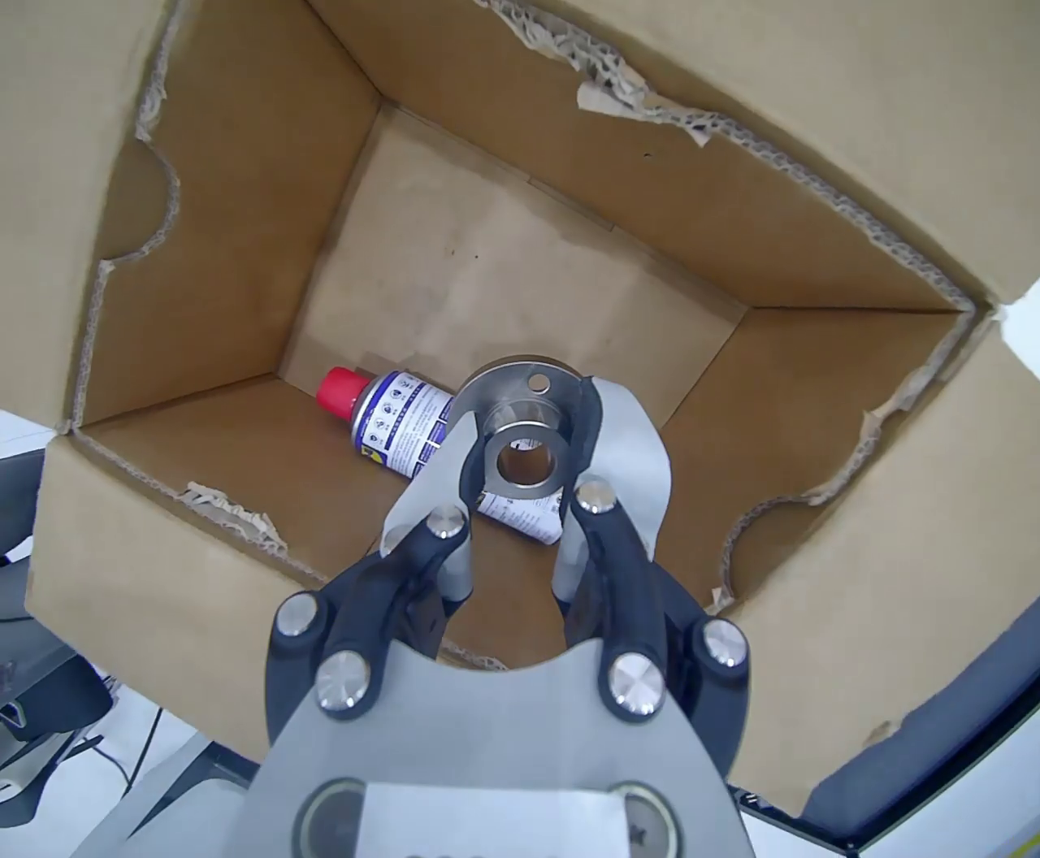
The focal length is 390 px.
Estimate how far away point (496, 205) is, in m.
0.260
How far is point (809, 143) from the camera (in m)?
0.106
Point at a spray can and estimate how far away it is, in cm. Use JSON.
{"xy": [395, 412], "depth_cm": 24.1}
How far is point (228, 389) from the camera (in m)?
0.252
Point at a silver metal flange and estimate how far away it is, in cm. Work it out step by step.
Pixel: (522, 400)
Endpoints: (499, 494), (522, 356)
Size in pixels = √((522 - 499)² + (494 - 356)²) = 140 px
Real size ≈ 4.6 cm
Distance = focal length · real size / size in pixels = 390 · 4.6 / 140 = 12.8 cm
